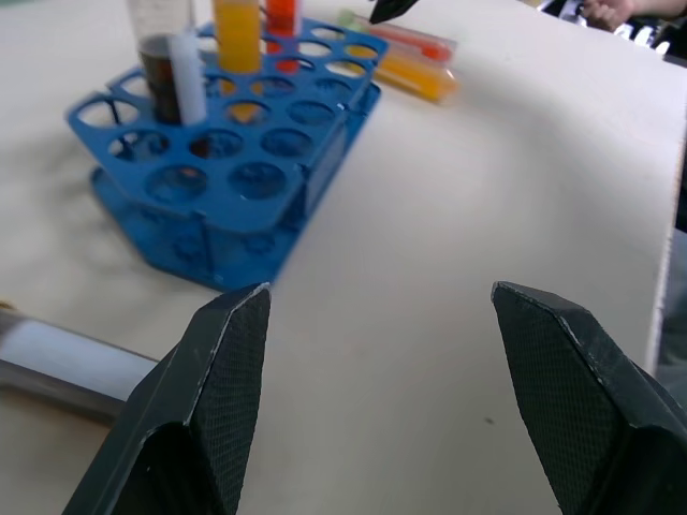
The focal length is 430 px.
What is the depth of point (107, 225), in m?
0.23
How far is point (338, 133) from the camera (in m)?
0.26
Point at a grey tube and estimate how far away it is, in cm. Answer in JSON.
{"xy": [64, 365], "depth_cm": 15.5}
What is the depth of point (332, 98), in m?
0.27
